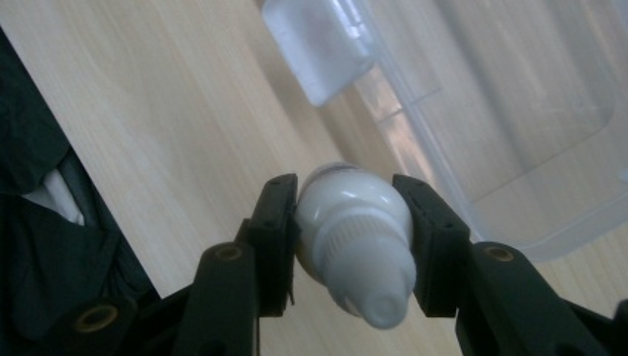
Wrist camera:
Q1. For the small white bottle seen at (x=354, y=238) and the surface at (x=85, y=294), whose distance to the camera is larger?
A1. the surface at (x=85, y=294)

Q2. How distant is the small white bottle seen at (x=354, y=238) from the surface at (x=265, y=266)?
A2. 2.3cm

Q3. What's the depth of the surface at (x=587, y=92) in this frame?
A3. 25.4cm

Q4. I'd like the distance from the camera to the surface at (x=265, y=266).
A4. 7.6cm

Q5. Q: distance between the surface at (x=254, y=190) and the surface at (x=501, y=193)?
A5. 19.9cm

